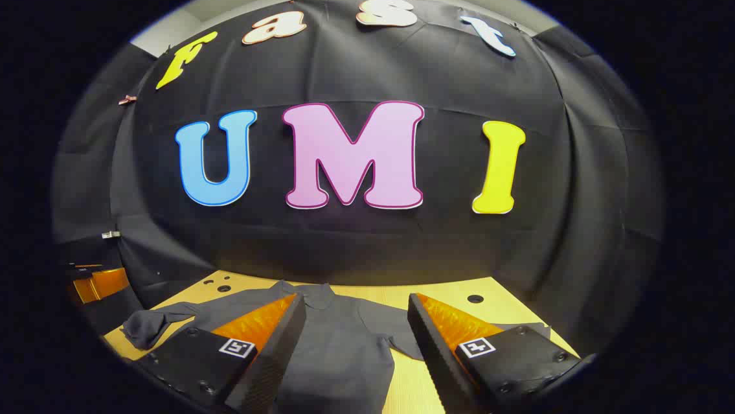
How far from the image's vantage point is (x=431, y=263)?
2.001 ft

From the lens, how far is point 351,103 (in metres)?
0.459

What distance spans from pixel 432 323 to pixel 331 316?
1.472 feet

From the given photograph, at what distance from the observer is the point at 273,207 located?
537 mm

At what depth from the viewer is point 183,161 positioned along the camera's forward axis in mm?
456

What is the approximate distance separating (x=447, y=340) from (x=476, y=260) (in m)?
0.633

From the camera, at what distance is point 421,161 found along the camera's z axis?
503mm

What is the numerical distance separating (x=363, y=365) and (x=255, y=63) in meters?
0.869

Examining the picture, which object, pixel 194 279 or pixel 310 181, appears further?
pixel 194 279

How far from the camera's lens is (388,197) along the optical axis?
52.6 cm

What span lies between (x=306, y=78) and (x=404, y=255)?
62.5 cm

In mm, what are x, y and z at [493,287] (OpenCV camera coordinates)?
(415, 295, 544)

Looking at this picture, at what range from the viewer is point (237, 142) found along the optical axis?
468 millimetres

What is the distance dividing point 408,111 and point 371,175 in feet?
0.683

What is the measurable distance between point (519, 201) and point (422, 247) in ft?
1.178

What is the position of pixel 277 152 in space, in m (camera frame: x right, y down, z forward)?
(-0.232, -0.161, 0.490)

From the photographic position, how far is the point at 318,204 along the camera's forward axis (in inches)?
20.92

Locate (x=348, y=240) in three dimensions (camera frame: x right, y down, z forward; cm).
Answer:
(-5.4, 10.7, 57.6)

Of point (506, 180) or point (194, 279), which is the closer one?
point (506, 180)

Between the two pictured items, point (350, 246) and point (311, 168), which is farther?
point (350, 246)

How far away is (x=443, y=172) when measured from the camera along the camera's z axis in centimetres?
51.1
